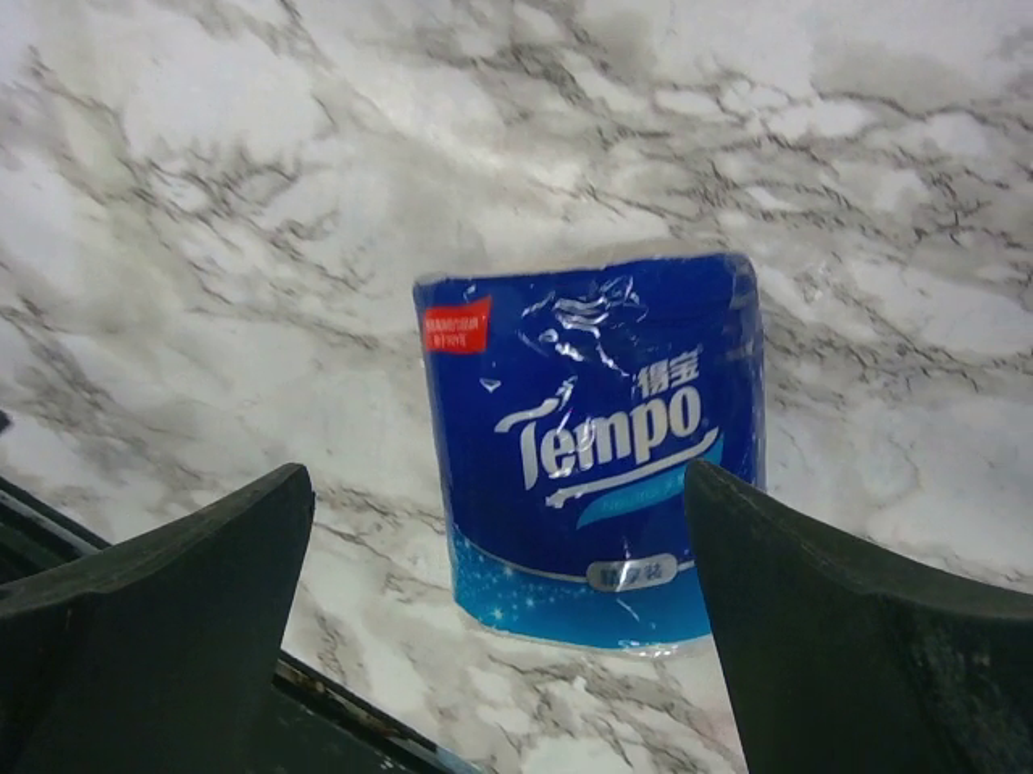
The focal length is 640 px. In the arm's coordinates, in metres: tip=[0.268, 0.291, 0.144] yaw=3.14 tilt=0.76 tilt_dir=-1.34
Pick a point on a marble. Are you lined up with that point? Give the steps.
Marble: at (234, 176)
Spot straight below the gripper: (519, 449)
Offset right in the image ≈ -0.153 m
Offset up in the image ≈ 0.100 m
Image right, in the arm's axes = (cos(yaw), sin(yaw)) = (cos(3.14), sin(3.14)) = (-1.000, 0.002)
Image up, in the arm's axes = (-sin(yaw), cos(yaw)) = (-0.002, -1.000)
Move = offset right · image right + offset up · image up = -0.153 · (-1.000, 0.002) + 0.100 · (-0.002, -1.000) = (0.153, -0.100) m
New position = tip + move = (0.268, 0.291) + (0.153, -0.100) = (0.421, 0.191) m
Length of the move = √(0.153² + (-0.100)²) = 0.183 m
Lined up (within 0.02 m)? 0.183 ≥ 0.02, so no
